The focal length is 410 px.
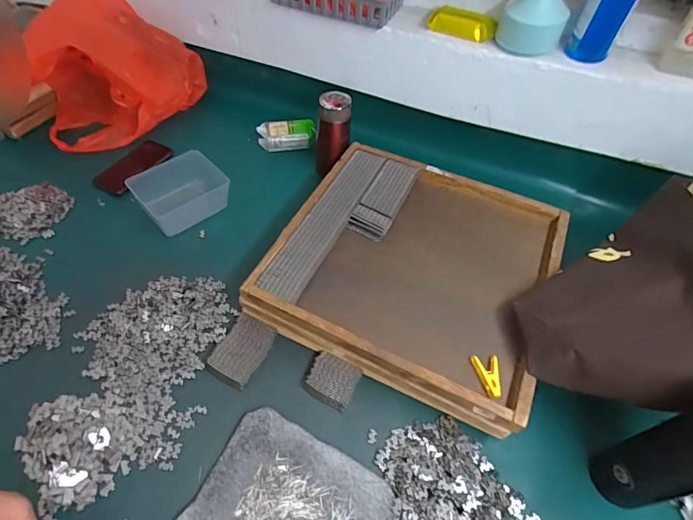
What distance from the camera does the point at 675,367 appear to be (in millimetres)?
443

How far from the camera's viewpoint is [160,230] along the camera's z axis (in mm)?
744

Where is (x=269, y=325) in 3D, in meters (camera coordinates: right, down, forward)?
(-0.119, 0.100, 0.616)

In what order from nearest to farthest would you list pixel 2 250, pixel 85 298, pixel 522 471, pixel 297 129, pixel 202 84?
1. pixel 522 471
2. pixel 2 250
3. pixel 85 298
4. pixel 297 129
5. pixel 202 84

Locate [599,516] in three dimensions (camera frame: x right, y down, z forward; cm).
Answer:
(29.9, 30.6, 52.2)

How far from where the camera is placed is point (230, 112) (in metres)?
1.103

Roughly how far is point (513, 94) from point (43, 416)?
932 mm

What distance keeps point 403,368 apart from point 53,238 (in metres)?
0.669

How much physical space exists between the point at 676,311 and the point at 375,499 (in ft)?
1.303

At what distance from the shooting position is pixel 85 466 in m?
0.475

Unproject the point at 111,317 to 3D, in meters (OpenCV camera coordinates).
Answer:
(-0.369, 0.090, 0.610)

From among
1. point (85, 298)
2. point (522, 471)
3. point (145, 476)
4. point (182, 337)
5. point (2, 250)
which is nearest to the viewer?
point (145, 476)

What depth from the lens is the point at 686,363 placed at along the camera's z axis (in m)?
0.439

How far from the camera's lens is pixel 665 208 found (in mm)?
624

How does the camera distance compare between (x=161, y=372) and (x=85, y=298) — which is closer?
(x=161, y=372)

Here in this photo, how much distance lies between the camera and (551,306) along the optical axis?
0.568 m

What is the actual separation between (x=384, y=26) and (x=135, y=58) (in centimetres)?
53.0

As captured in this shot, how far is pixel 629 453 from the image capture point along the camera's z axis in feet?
1.624

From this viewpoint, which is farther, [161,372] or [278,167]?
[278,167]

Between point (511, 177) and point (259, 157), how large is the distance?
1.871ft

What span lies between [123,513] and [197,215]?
1.559 feet

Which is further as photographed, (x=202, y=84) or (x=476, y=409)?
(x=202, y=84)

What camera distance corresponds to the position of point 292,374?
1.918ft
